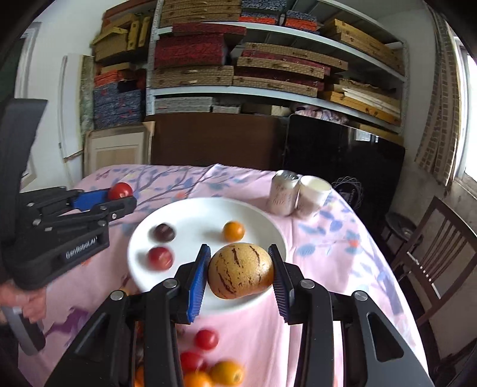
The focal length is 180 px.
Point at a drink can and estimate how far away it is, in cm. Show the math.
Location: (283, 190)
Opposite edges: (279, 215), (287, 170)
Apparent size = sqrt((287 - 279)^2 + (215 - 170)^2) = 46 px
True size: about 10.5 cm
Depth = focal length * true size / apparent size = 180 * 10.5 / 46 = 41.1 cm
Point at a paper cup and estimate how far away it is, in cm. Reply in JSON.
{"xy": [315, 190], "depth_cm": 35.6}
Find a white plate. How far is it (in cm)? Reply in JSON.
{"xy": [197, 221], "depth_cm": 36.4}
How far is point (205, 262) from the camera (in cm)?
10.4
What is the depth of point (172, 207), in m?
0.359
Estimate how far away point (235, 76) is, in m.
0.925
